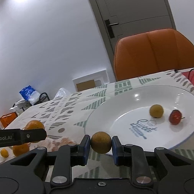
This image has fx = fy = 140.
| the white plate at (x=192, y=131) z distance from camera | 15 centimetres |
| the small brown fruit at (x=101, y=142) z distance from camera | 12 centimetres |
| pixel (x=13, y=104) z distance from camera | 222 centimetres |
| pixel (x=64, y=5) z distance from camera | 149 centimetres |
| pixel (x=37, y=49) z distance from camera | 178 centimetres |
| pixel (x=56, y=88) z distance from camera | 196 centimetres |
